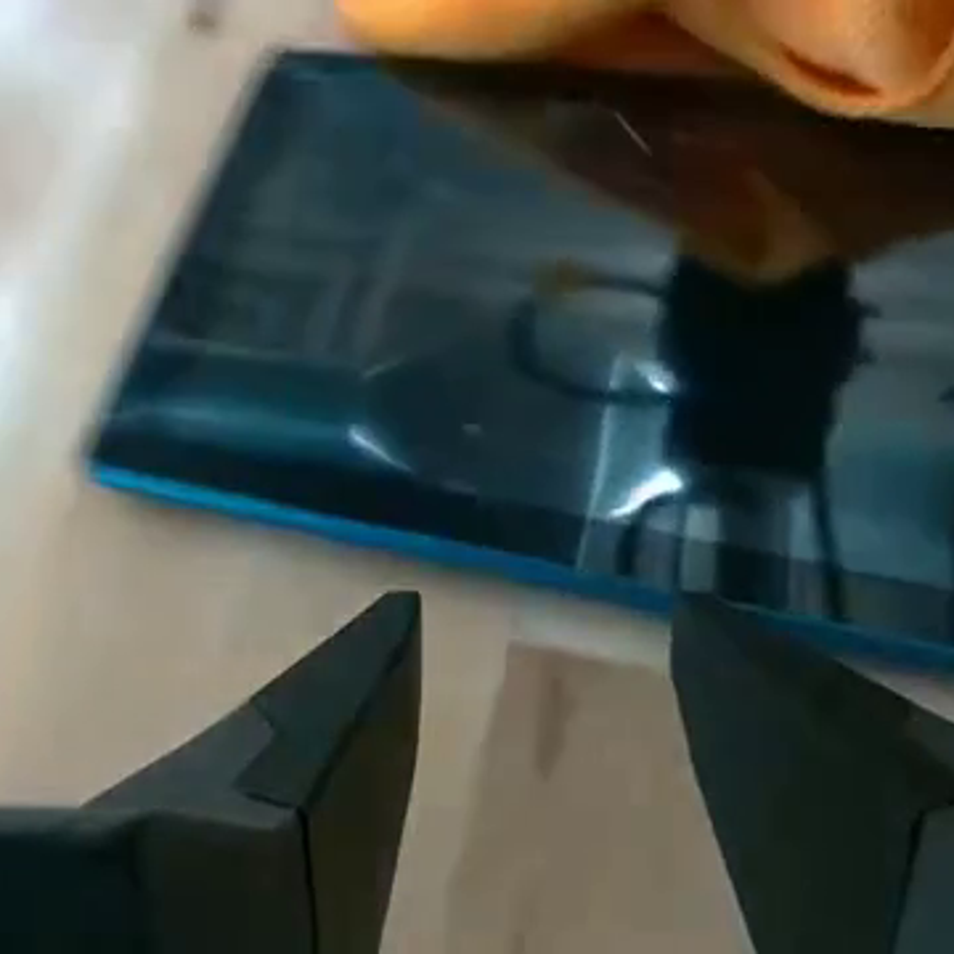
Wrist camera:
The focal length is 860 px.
Operator: Should the operator aim the camera further left or right to push the tablet located at (x=629, y=340) out of the frame sooner?
Robot: left
Operator: What sign is the microfiber cloth located at (x=904, y=62)'s horizontal offset from centre if leftward counts as positive, negative or positive?
Robot: negative
